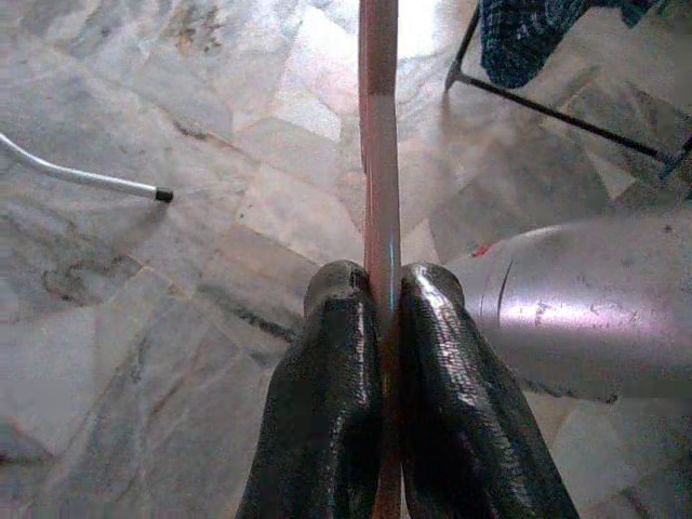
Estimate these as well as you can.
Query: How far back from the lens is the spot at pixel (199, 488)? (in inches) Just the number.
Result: 25.8
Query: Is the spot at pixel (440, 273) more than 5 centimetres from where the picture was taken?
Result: Yep.
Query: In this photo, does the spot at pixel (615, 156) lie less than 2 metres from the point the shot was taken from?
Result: Yep.
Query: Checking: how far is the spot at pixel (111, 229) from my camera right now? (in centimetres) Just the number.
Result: 80.0
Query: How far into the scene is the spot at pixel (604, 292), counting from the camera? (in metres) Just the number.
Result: 0.186
